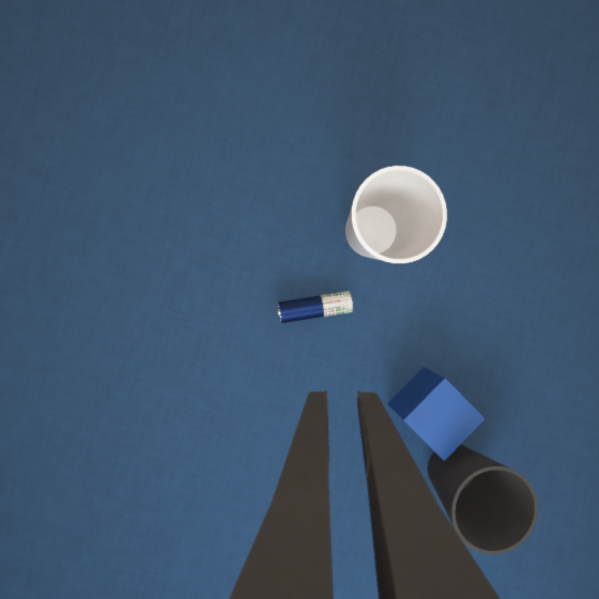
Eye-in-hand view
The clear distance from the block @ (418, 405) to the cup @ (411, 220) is 4.5 inches.
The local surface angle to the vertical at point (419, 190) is 7 deg.
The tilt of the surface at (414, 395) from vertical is 0 deg.
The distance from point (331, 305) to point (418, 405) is 4.7 inches.
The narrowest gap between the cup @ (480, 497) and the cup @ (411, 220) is 7.2 inches.
